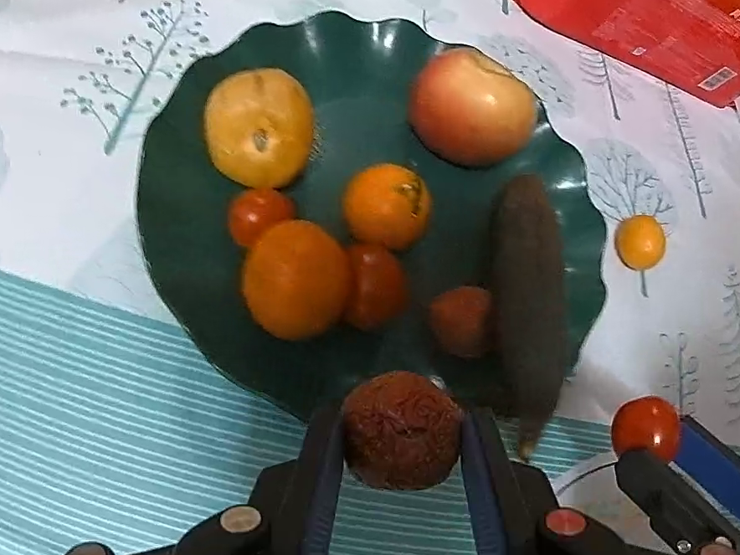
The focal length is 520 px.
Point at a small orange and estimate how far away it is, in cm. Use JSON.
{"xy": [385, 205], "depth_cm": 21.9}
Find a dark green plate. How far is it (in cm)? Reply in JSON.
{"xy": [357, 69], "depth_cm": 28.3}
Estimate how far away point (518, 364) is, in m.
0.200
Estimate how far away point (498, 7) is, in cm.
38.1
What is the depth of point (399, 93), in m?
0.290
